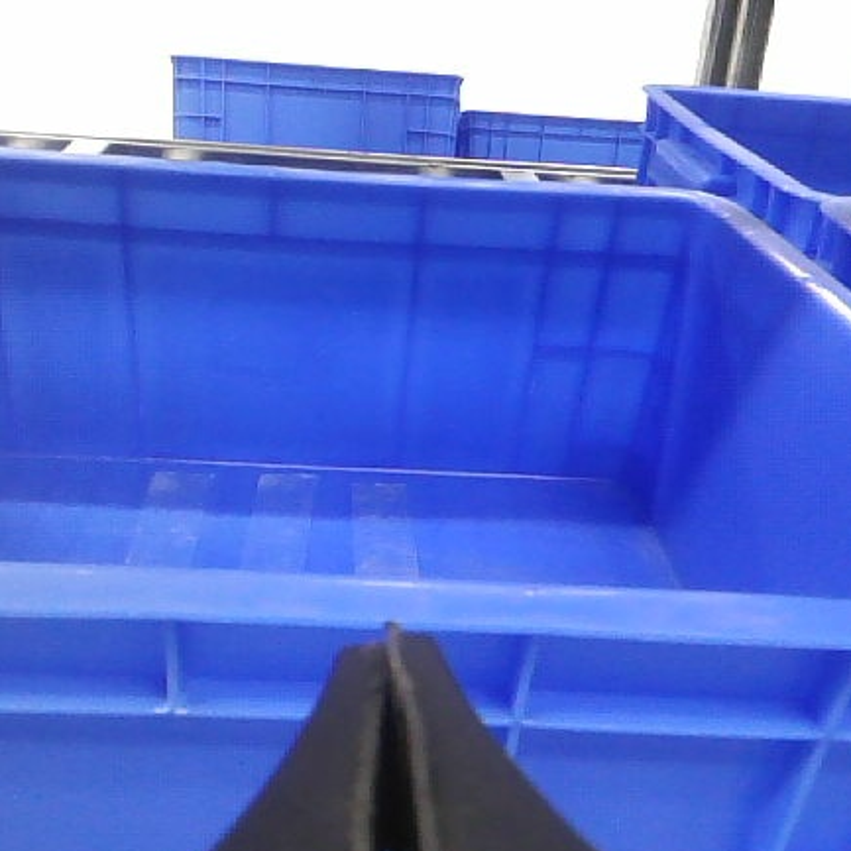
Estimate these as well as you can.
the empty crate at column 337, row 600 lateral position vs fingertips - left 0.9 cm
